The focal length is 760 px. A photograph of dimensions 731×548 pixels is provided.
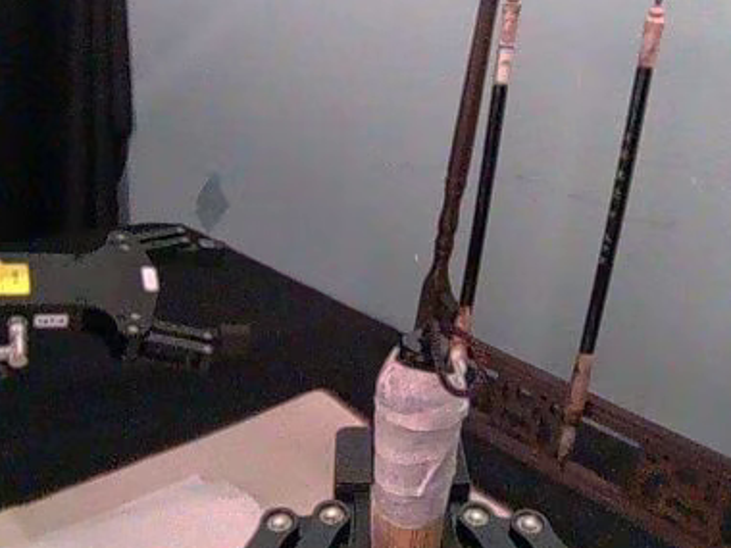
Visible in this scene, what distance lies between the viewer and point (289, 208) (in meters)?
0.834

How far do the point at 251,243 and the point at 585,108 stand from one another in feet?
1.497

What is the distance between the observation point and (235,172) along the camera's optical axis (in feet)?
2.931

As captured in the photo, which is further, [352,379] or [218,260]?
[218,260]

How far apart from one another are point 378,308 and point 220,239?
0.882ft

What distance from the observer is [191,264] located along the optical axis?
0.850m

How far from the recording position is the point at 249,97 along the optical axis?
2.786 ft

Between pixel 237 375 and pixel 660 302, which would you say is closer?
pixel 660 302

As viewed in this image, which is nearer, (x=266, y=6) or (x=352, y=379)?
(x=352, y=379)

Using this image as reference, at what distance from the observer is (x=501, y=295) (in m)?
0.659

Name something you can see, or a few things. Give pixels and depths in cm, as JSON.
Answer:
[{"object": "handle", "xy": [414, 464], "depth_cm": 12.0}]

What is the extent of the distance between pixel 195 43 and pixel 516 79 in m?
0.460

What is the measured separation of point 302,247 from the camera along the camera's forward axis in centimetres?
83.0

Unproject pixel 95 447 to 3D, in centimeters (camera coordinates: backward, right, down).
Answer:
(-52.3, -18.3, 11.7)

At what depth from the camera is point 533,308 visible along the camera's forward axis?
637 mm

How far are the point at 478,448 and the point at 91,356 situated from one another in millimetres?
325

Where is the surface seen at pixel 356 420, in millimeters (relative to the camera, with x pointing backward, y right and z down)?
(-579, -7, 109)

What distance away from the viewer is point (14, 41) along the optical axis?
0.939 metres
